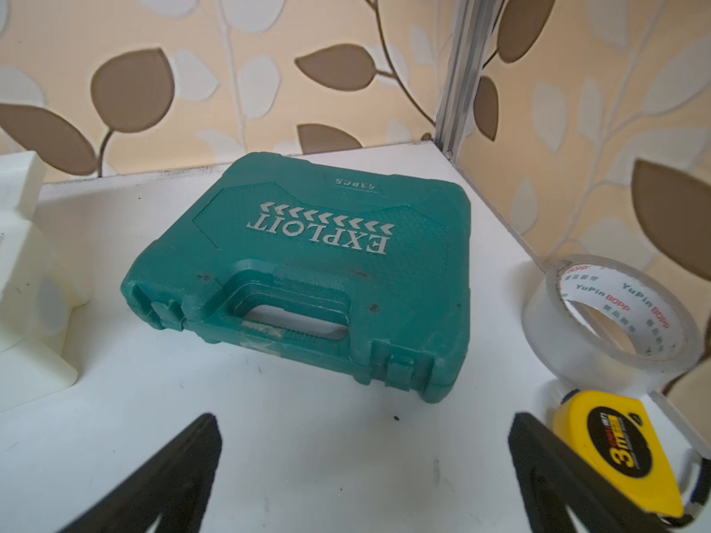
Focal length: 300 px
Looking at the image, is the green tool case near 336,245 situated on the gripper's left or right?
Left.
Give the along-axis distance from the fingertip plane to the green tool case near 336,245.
15.5 cm.
